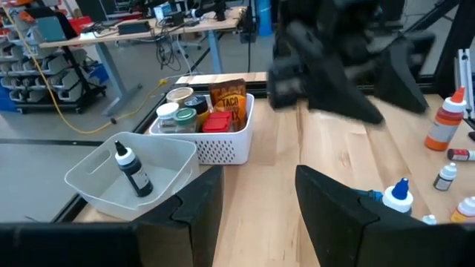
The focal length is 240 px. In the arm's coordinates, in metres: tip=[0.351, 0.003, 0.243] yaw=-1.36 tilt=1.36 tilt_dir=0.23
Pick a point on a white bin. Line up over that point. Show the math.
White bin: at (215, 148)
Going straight down, the gripper lands: below the image
Error right in the image ≈ -0.076 m
Error up in the image ≈ 0.287 m
Image right, in the arm's axes = (cos(yaw), sin(yaw)) = (cos(-1.36), sin(-1.36)) = (0.209, -0.978)
Image up, in the arm's axes = (-sin(yaw), cos(yaw)) = (0.978, 0.209)
Move = error right × image right + error up × image up = -0.076 × (0.209, -0.978) + 0.287 × (0.978, 0.209) = (0.265, 0.134) m
New position = tip + move = (0.351, 0.003) + (0.265, 0.134) = (0.616, 0.137) m
Distance to move = √(0.265² + 0.134²) = 0.297 m
Lined up to begin with (within 0.02 m)? 0.297 ≥ 0.02, so no
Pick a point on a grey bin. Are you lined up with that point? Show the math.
Grey bin: at (97, 178)
Going straight down, the gripper lands: below the image
Error right in the image ≈ -0.294 m
Error up in the image ≈ 0.247 m
Image right, in the arm's axes = (cos(yaw), sin(yaw)) = (cos(-1.36), sin(-1.36)) = (0.209, -0.978)
Image up, in the arm's axes = (-sin(yaw), cos(yaw)) = (0.978, 0.209)
Move = error right × image right + error up × image up = -0.294 × (0.209, -0.978) + 0.247 × (0.978, 0.209) = (0.180, 0.339) m
New position = tip + move = (0.351, 0.003) + (0.180, 0.339) = (0.531, 0.342) m
Distance to move = √(0.180² + 0.339²) = 0.384 m
Lined up (within 0.02 m)? 0.384 ≥ 0.02, so no
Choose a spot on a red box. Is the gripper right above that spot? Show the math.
Red box: at (216, 122)
Going straight down, the gripper lands: below the image
Error right in the image ≈ -0.070 m
Error up in the image ≈ 0.316 m
Image right, in the arm's axes = (cos(yaw), sin(yaw)) = (cos(-1.36), sin(-1.36)) = (0.209, -0.978)
Image up, in the arm's axes = (-sin(yaw), cos(yaw)) = (0.978, 0.209)
Move = error right × image right + error up × image up = -0.070 × (0.209, -0.978) + 0.316 × (0.978, 0.209) = (0.294, 0.135) m
New position = tip + move = (0.351, 0.003) + (0.294, 0.135) = (0.645, 0.138) m
Distance to move = √(0.294² + 0.135²) = 0.324 m
Lined up (within 0.02 m)? 0.324 ≥ 0.02, so no
